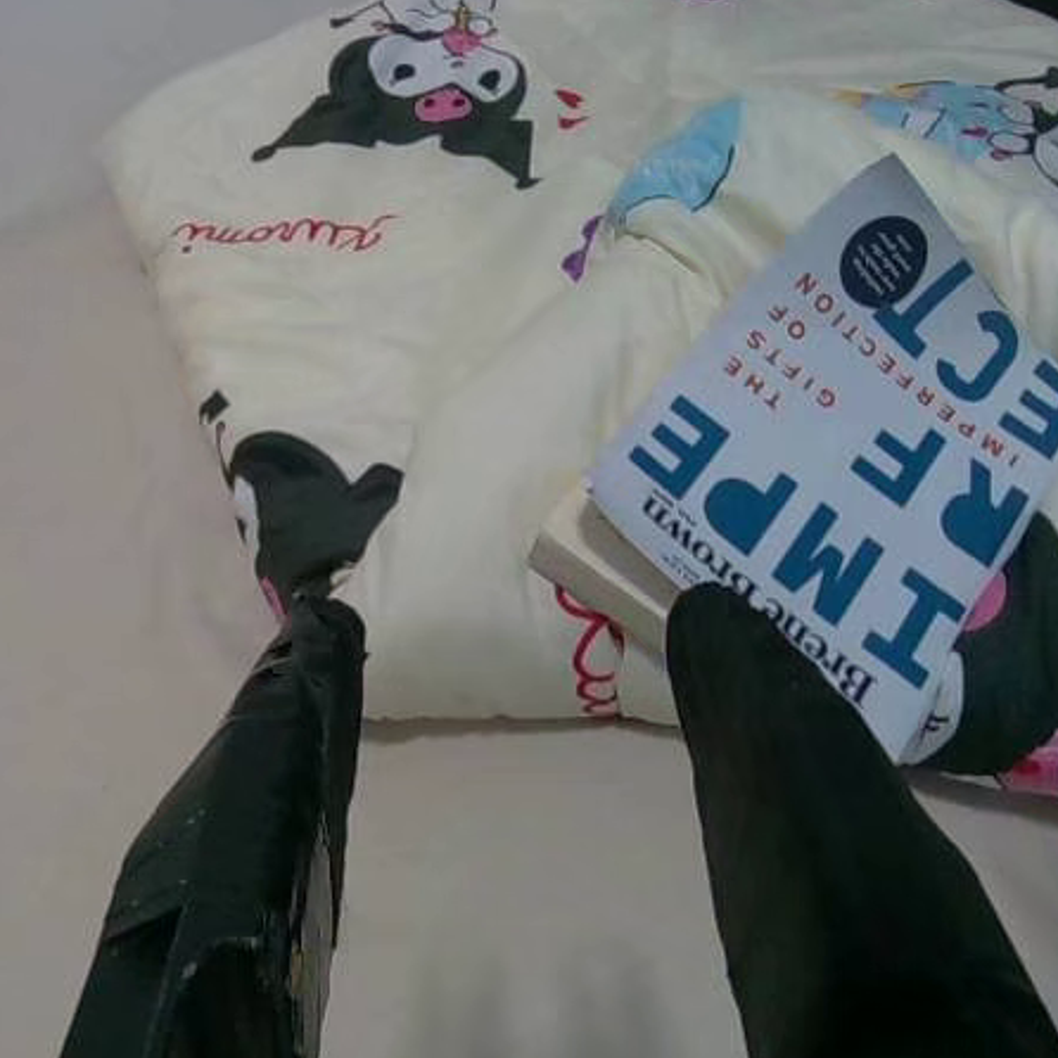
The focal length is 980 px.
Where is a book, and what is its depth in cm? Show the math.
Pixel: (857, 442)
Opposite edges: (720, 316), (1005, 556)
Size in the image = sqrt((1005 - 720)^2 + (556 - 316)^2) = 373 px
Real size ≈ 13.6 cm
Distance = focal length * real size / size in the image = 980 * 13.6 / 373 = 35.7 cm
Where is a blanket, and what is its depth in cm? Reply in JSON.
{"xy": [430, 252], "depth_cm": 59.9}
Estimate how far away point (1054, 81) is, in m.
0.605
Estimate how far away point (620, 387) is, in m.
0.394
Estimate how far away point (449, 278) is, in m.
0.576
